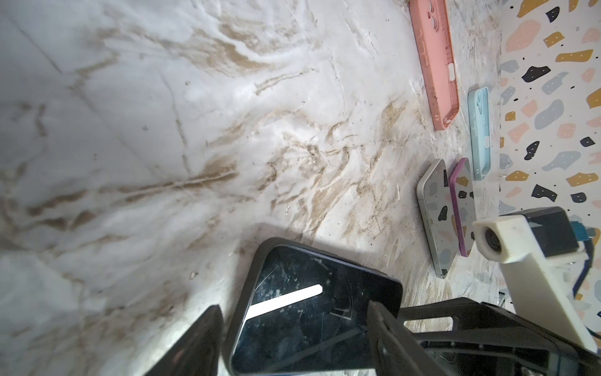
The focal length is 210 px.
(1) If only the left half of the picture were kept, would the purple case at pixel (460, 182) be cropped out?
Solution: yes
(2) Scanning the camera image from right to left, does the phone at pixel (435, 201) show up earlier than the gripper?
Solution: yes
